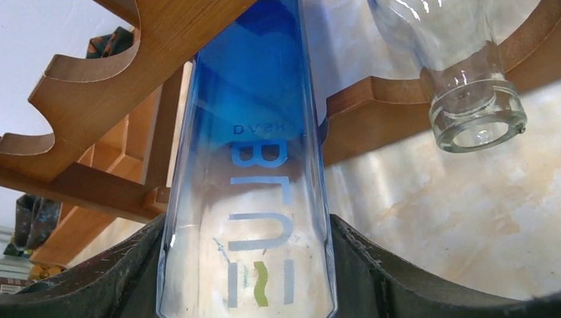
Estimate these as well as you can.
Between point (517, 180) and point (332, 53), how far is it?
A: 60.8cm
B: 30.3cm
C: 15.1cm
D: 121.9cm
C

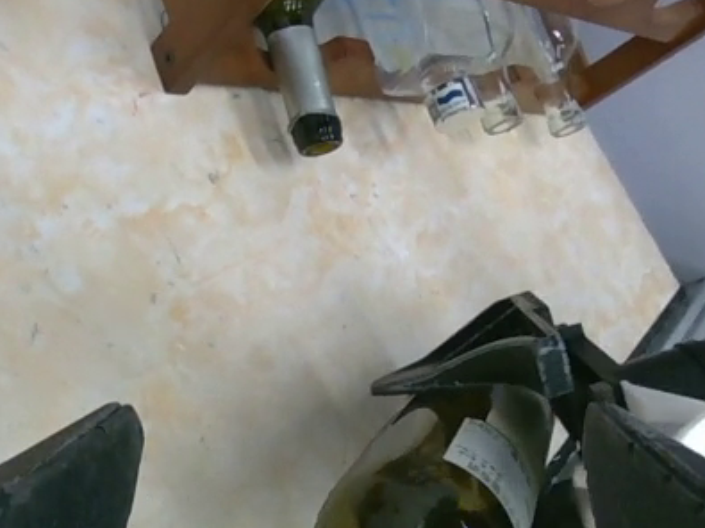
Between point (254, 263) and point (582, 154), how far is it?
A: 42.0cm
B: 23.4cm
C: 75.3cm
A

